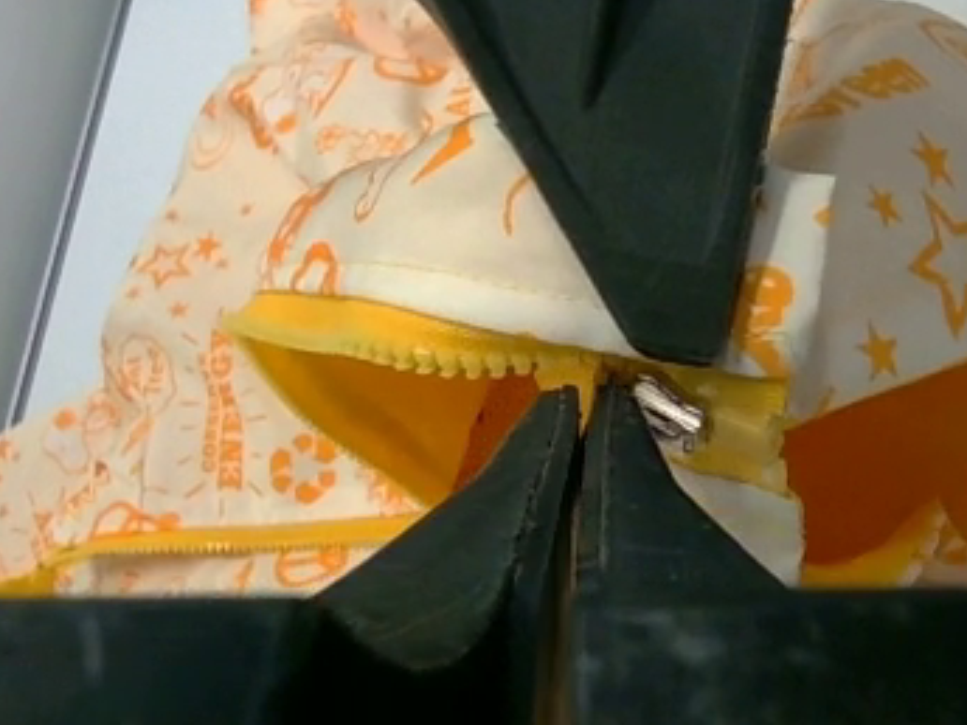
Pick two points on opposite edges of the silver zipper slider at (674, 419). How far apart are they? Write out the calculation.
True size ≈ 1.2 cm
Endpoints: (634, 391), (703, 439)
Size in the image = √((703 - 634)² + (439 - 391)²) = 84 px
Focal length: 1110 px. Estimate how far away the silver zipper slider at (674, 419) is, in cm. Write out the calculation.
Distance = focal length × true size / size in the image = 1110 × 1.2 / 84 = 15.9 cm
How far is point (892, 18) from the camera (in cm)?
24.9
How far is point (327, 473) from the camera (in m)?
0.480
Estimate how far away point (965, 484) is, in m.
0.326
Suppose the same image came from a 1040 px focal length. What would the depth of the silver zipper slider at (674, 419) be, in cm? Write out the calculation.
Distance = focal length × true size / size in the image = 1040 × 1.2 / 84 = 14.9 cm
